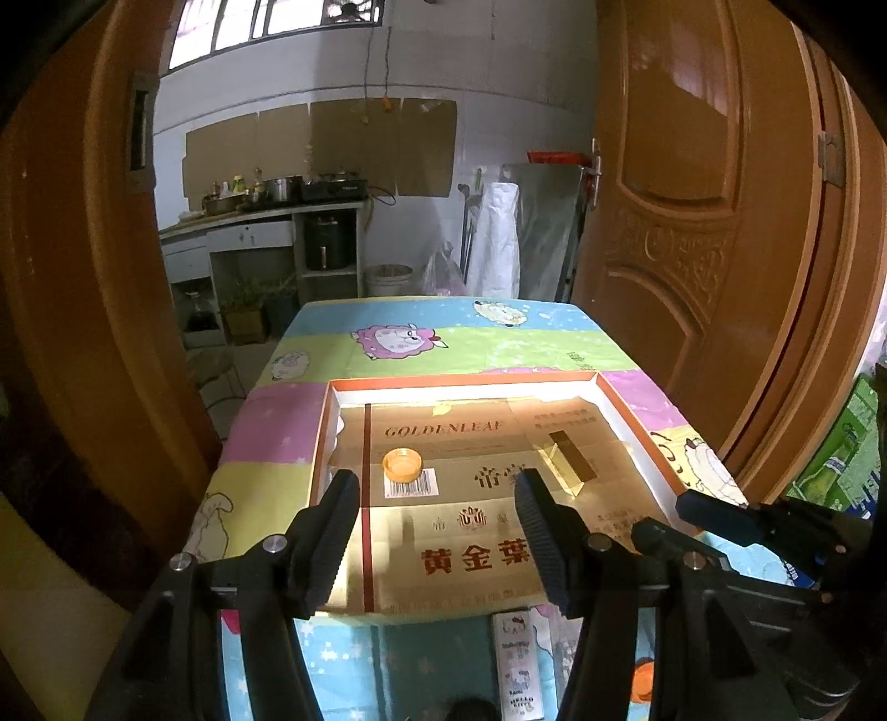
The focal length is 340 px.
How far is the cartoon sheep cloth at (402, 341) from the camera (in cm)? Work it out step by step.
True span ≈ 11.7 cm
Opposite edges: (358, 344), (441, 339)
Span in pixels = √((441 − 358)² + (344 − 339)²) = 83 px
Distance = focal length × true span / span in pixels = 340 × 11.7 / 83 = 47.9 cm
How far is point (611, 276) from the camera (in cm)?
91.6
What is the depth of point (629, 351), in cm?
85.1
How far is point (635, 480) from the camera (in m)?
0.273
